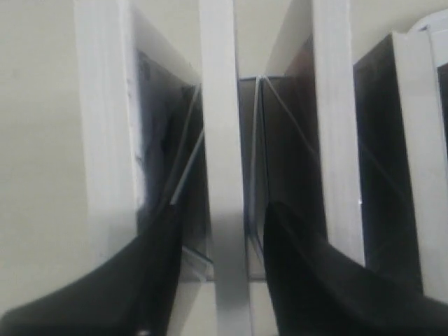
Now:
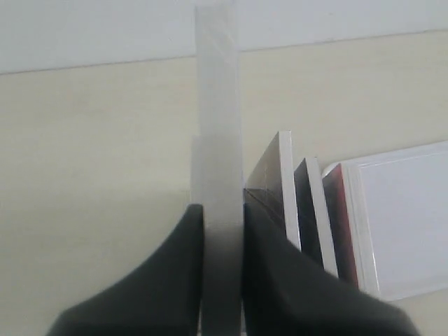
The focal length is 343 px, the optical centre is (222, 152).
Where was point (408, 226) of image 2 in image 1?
out of view
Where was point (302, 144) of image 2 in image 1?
out of view
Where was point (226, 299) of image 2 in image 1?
moved
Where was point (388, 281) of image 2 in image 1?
out of view
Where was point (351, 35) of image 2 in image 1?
out of view
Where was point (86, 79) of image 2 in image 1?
out of view
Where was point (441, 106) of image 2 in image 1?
out of view
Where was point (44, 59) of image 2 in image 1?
out of view
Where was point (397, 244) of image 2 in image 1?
out of view
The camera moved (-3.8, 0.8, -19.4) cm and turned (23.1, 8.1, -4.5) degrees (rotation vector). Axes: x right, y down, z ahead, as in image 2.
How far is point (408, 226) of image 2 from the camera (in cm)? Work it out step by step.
Same point in image 1: out of view, so can't triangulate
Depth by eye ≈ 49.5 cm
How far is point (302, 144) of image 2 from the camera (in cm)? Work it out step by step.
Same point in image 1: out of view, so can't triangulate
Depth by eye ≈ 55.0 cm
